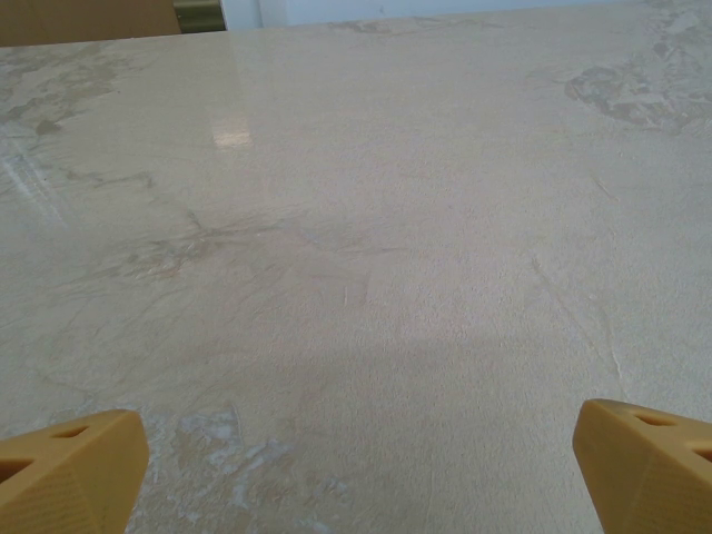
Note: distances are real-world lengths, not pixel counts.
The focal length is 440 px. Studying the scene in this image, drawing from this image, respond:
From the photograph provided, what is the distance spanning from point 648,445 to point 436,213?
0.173 meters

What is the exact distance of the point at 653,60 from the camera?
0.330 meters

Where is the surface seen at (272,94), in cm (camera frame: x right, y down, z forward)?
(-5.7, -12.2, 31.1)

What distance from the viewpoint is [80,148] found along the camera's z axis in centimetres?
27.4

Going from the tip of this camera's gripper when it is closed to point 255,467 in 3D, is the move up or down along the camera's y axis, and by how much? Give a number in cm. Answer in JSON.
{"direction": "down", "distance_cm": 3.8}

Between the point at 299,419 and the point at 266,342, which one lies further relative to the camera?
the point at 266,342

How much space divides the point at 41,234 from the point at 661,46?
0.458 meters

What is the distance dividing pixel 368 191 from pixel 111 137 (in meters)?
0.176

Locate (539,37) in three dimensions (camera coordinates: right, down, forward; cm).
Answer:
(15.7, -19.0, 35.9)

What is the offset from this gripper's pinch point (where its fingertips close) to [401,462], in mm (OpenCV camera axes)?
(17, 36, 60)

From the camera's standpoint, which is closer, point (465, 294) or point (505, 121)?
point (465, 294)

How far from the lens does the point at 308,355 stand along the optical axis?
18.0 centimetres

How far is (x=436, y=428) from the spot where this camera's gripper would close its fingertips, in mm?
79

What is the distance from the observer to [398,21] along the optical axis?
1.254 ft

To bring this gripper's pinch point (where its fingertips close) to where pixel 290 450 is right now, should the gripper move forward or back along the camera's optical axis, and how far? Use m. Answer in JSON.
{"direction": "forward", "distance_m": 0.063}

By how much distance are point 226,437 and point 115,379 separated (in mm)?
55

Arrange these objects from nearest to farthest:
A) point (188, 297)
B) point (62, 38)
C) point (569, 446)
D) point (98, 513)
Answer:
point (98, 513) < point (569, 446) < point (188, 297) < point (62, 38)

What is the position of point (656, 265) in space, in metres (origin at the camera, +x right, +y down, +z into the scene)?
(0.147, 0.001, 0.206)

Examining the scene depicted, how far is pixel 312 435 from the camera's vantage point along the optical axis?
16.0cm

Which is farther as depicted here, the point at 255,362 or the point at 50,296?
the point at 50,296

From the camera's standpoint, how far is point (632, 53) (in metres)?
0.337

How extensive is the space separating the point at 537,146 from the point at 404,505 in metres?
0.219

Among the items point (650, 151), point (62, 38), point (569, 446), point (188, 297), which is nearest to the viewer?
point (569, 446)

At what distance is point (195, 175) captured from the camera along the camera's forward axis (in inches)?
10.05

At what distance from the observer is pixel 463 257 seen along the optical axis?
0.212 metres

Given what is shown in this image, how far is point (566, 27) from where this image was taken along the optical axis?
1.213 ft

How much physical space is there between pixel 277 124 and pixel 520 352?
0.674 ft
